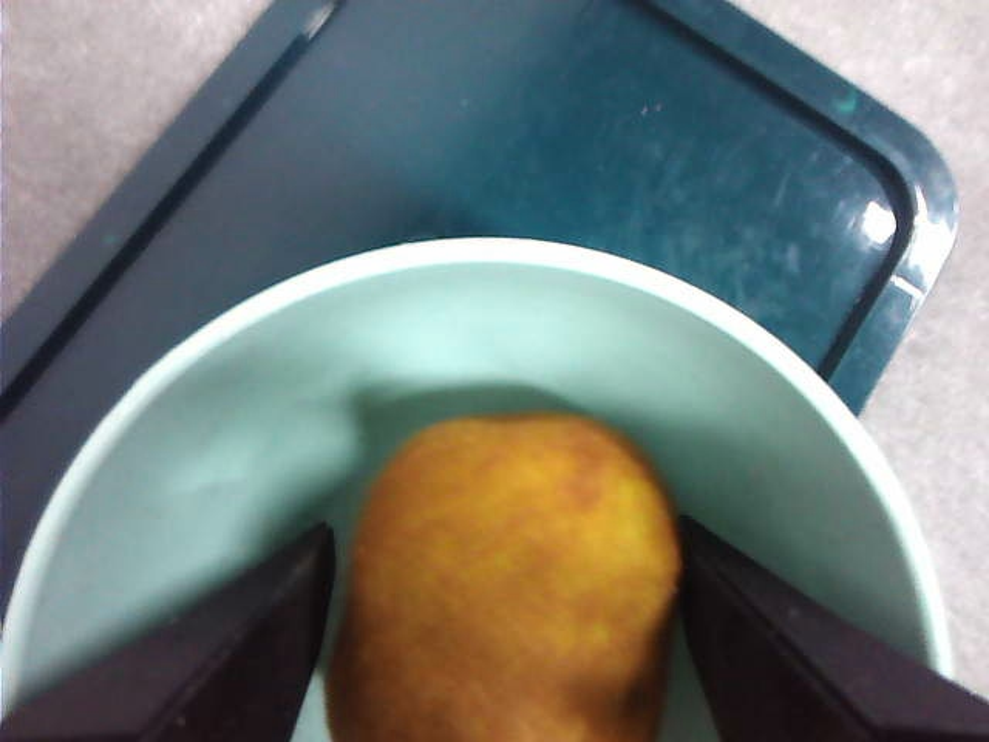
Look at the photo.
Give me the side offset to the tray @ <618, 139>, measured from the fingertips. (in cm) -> Should be 2.6cm to the right.
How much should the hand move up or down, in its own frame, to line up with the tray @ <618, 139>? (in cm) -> Go 6.4cm up.
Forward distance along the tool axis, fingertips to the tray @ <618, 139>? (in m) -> Approx. 0.073m.
